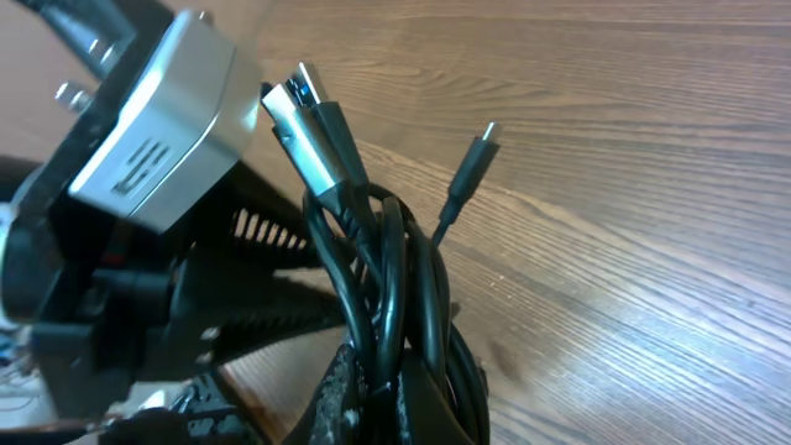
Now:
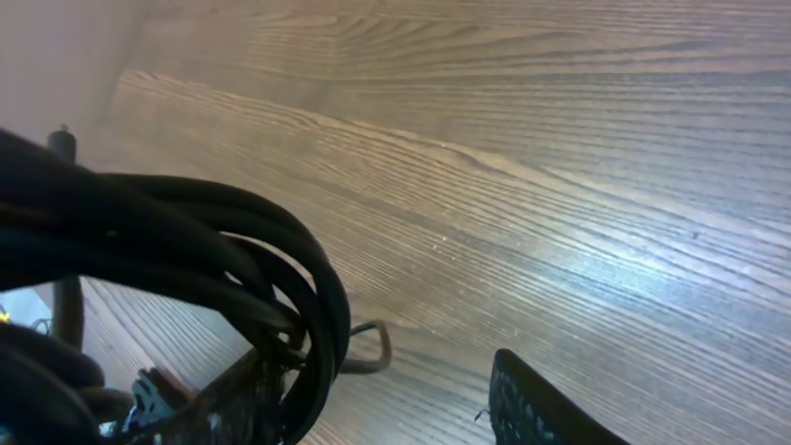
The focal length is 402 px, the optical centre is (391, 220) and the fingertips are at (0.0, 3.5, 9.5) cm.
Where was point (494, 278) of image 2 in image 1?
[548, 320]
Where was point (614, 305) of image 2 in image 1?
[665, 361]
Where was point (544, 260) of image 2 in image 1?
[598, 309]
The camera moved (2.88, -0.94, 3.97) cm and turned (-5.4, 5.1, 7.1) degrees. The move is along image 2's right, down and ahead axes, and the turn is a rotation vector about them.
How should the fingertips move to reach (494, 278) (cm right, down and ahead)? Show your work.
In image 1: (548, 320)
Lens distortion: small
Without the rotation = (548, 320) rotated by (5.4, -5.1, -7.1) degrees = (514, 261)
Shift in x = 514 − 494 = 20 px
Pixels from centre = 514 − 391 = 123 px
Depth = (focal length × move right − pixels from centre × move ahead) / shift = (402 × 2.88 − 123 × 3.97) / 20 = (1157.76 − 488.31) / 20 = 669.45 / 20 = 33.5 cm
Right of the camera = (x − centre x) × depth / focal length = (494 − 391) × 33.5 / 402 = 8.6 cm
Down from the camera = (y − centre y) × depth / focal length = (278 − 220) × 33.5 / 402 = 4.8 cm
Offset = (right, down, depth) − fingertips = (8.6, 4.8, 33.5) − (0.0, 3.5, 9.5) = (8.6, 1.3, 24.0) cm
Would closing now pinch that exact spot? no
